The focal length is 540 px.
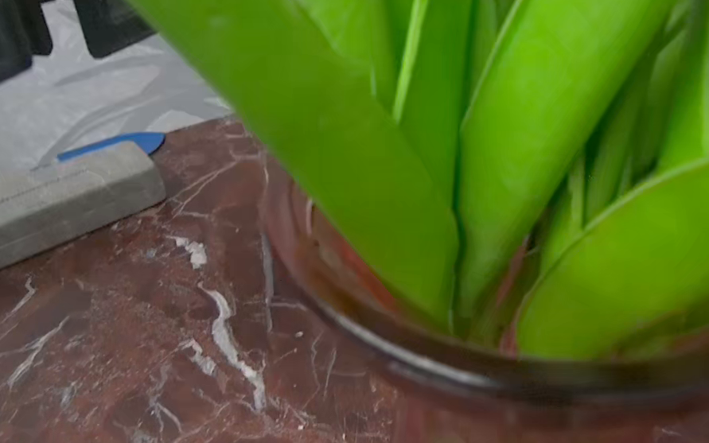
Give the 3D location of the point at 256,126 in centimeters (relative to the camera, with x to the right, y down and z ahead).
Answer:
(-1.2, -1.1, 7.3)

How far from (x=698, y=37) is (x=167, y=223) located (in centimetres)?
46.8

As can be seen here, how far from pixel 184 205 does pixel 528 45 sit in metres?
0.468

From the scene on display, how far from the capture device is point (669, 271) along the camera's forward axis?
6.8 centimetres

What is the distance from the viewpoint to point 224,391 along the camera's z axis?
343 millimetres

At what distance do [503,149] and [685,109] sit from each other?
0.093 feet

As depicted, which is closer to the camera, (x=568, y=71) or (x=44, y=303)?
(x=568, y=71)

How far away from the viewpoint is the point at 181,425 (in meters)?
0.329

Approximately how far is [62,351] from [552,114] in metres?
0.390

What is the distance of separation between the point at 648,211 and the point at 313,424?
0.910 feet

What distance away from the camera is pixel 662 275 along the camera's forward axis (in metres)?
0.069

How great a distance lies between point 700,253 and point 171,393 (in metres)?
0.335

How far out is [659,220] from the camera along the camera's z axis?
0.214 ft

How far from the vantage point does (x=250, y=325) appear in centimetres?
38.4

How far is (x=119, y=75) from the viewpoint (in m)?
0.667

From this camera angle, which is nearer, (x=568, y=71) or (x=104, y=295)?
(x=568, y=71)

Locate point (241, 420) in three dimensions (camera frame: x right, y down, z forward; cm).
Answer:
(-6.2, 10.7, 32.4)

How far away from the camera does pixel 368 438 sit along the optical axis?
0.300 m

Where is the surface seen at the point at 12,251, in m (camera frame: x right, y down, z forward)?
(-0.254, 0.022, 0.466)

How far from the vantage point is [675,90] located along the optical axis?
77 mm
